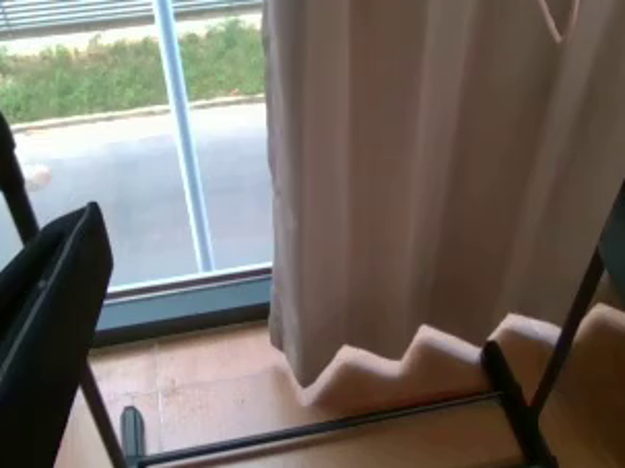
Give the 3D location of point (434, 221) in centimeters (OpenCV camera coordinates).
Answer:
(21.3, -2.3, 120.4)

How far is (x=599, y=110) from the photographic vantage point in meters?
1.095

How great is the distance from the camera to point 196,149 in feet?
4.441

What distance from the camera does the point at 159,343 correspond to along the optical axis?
1517 millimetres

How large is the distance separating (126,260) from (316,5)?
32.24 inches

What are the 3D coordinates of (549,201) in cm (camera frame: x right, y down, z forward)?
(42.5, -6.0, 122.5)

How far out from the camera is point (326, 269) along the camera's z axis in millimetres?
1188

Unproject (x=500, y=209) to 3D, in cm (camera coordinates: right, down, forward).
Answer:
(32.9, -4.5, 120.2)

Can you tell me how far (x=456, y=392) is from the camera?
1.410 metres

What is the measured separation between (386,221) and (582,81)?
1.224ft

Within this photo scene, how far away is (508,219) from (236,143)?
1.805ft

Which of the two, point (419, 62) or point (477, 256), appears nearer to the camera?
point (419, 62)

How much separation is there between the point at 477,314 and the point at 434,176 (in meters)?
0.412

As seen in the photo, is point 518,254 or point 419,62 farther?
point 518,254

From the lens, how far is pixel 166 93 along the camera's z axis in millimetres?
1253

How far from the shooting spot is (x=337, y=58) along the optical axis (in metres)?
0.914

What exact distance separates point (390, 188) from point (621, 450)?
71.9cm

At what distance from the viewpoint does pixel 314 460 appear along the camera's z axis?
130.4 centimetres

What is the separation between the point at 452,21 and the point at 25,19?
0.676m

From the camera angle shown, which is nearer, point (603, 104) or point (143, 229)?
point (603, 104)

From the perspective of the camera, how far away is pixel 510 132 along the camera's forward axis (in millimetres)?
1087
